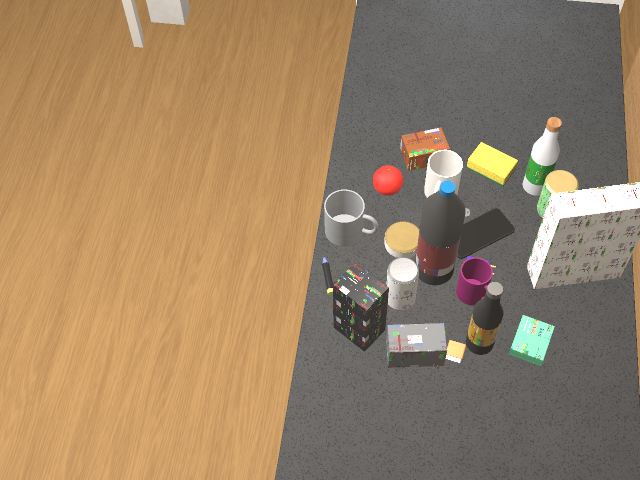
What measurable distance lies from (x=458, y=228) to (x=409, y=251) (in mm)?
207

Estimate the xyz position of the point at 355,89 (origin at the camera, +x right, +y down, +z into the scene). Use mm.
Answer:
(92, -389, 2327)

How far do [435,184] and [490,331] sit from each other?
1.334ft

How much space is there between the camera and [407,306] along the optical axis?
1959 mm

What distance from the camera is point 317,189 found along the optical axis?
3183mm

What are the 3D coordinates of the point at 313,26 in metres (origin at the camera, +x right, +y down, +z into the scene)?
(-0.026, -0.859, 3.624)

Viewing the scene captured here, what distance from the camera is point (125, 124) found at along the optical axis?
336.3cm

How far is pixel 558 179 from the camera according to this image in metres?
2.022

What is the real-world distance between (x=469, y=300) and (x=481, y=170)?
1.179 ft

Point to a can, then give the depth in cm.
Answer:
(402, 239), 203.2 cm

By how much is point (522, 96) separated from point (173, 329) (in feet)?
4.344

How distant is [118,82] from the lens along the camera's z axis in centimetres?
347.9

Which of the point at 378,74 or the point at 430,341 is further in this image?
the point at 378,74

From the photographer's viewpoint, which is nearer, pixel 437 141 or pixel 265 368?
pixel 437 141

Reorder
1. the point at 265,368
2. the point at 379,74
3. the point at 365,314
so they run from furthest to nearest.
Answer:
1. the point at 265,368
2. the point at 379,74
3. the point at 365,314

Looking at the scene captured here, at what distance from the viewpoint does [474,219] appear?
2.090m

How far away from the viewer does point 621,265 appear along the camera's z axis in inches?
77.16

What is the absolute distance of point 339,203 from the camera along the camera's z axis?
6.792 ft
